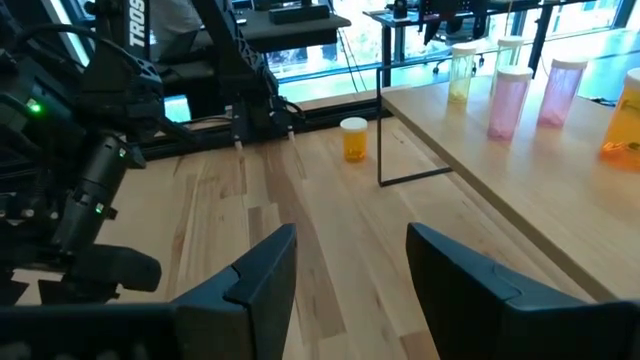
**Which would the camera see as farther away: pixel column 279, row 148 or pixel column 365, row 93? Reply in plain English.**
Comparing how far pixel column 279, row 148 and pixel column 365, row 93 are from the camera, the farther is pixel column 365, row 93.

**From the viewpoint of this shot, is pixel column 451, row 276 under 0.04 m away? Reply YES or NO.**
NO

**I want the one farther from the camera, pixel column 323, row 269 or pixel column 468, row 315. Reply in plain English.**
Between pixel column 323, row 269 and pixel column 468, row 315, the object deeper in the scene is pixel column 323, row 269.

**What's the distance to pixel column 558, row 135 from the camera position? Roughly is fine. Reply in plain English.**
The depth of pixel column 558, row 135 is 0.30 m.

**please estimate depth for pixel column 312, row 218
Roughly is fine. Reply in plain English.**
Relative to the camera, pixel column 312, row 218 sits at a depth of 0.45 m.

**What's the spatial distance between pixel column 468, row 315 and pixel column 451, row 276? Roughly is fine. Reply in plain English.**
Measured point to point, pixel column 468, row 315 and pixel column 451, row 276 are 0.01 m apart.

